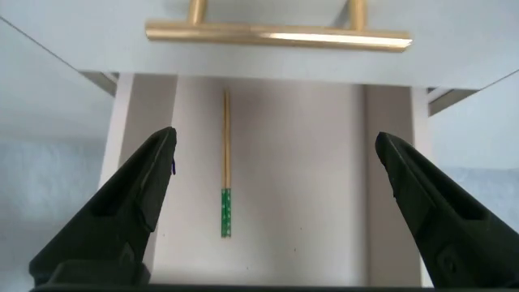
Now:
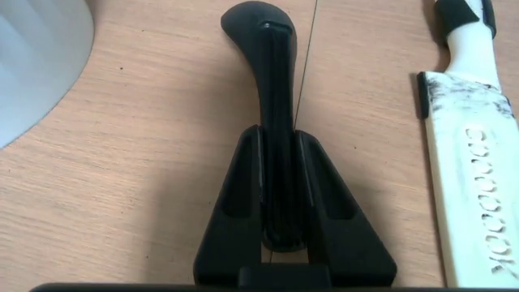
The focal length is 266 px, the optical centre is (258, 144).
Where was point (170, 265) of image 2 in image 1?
out of view
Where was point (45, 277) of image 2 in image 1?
out of view
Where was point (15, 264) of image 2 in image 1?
out of view
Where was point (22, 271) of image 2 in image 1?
out of view
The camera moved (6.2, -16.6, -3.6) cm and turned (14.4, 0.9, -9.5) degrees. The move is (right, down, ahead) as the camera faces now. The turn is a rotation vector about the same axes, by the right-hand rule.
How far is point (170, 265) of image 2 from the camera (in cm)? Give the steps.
In image 1: out of view, so can't triangulate
Depth ≈ 12.3 cm
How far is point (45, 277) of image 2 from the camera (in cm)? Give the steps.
In image 1: out of view, so can't triangulate
Depth ≈ 11.8 cm
